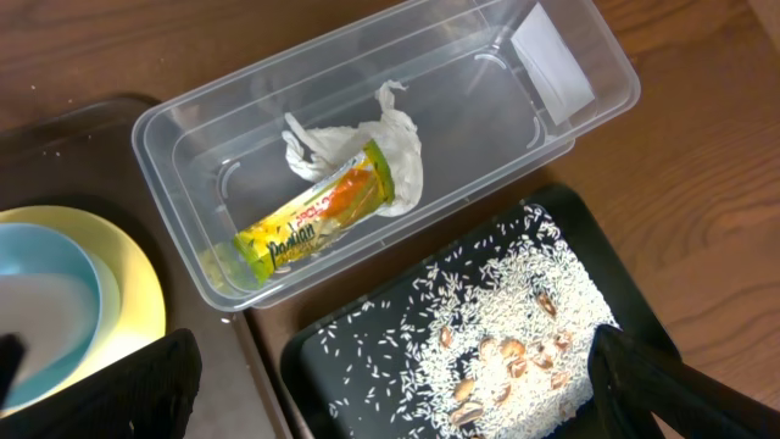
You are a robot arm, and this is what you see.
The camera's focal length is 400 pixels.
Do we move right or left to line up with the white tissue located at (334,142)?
left

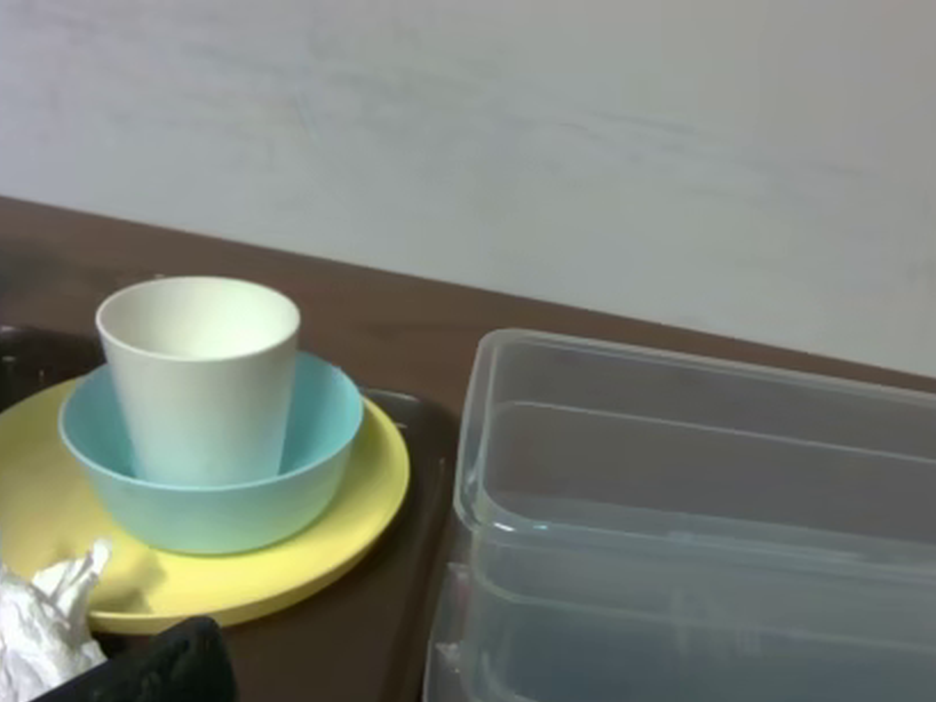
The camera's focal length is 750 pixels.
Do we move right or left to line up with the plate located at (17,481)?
left

